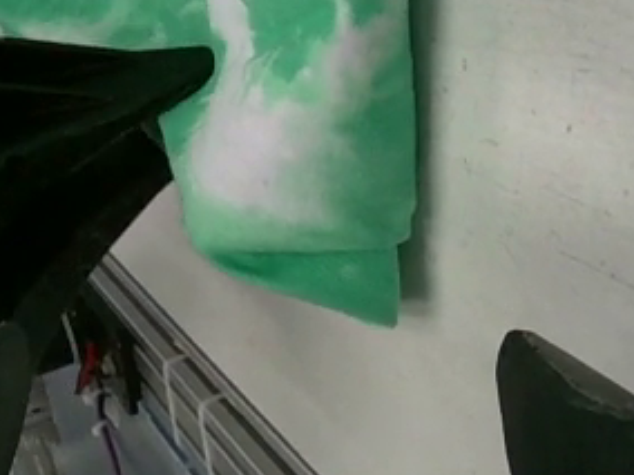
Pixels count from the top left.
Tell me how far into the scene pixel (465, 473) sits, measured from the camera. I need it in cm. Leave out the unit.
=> 26.2
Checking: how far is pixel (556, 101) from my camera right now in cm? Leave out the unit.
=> 18.8
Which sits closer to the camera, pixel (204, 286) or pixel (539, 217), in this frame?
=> pixel (539, 217)
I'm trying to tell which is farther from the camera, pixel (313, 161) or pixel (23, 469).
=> pixel (23, 469)
